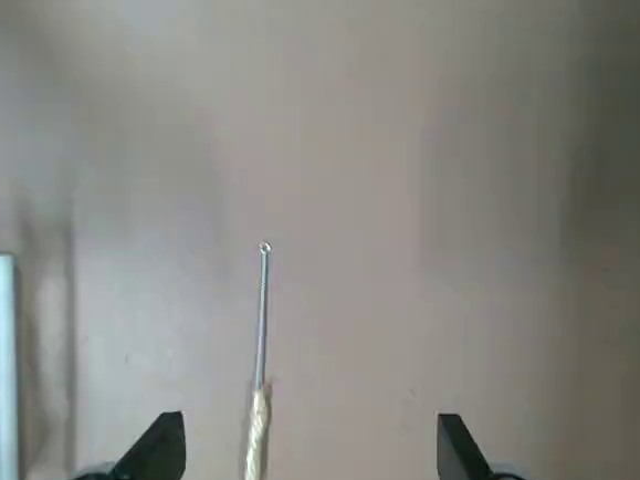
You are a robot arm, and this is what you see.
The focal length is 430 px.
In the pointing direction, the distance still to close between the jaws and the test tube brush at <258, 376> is 6.4 in.
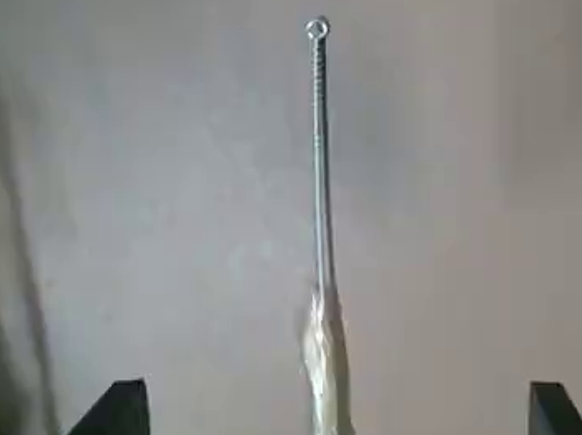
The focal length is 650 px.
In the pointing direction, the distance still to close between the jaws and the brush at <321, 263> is 3.8 in.
